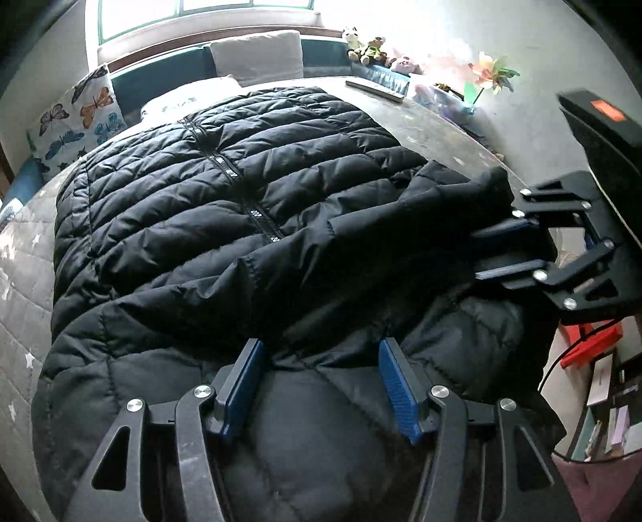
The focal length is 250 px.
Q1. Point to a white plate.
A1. This image doesn't seem to have a white plate in it.

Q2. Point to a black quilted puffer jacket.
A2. (225, 189)

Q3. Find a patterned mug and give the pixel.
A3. This image doesn't seem to have a patterned mug in it.

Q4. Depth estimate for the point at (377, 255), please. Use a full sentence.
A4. Along the camera's viewing axis, the point at (377, 255) is 14.8 cm out.

